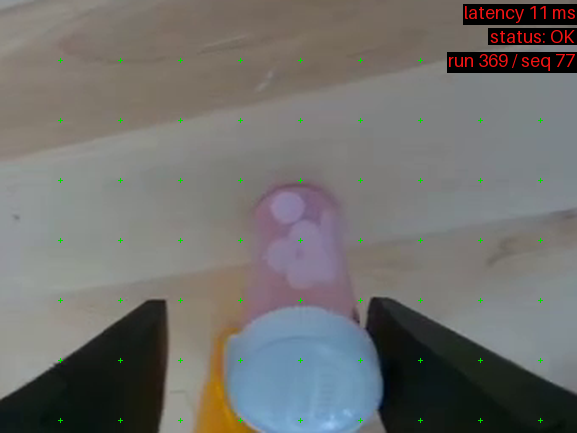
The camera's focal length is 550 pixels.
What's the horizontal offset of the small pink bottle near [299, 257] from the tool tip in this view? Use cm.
Right 0.7 centimetres.
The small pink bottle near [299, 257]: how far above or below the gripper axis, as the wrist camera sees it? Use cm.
Up 0.9 centimetres.
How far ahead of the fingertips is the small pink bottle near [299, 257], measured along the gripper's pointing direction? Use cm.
1.1 centimetres.
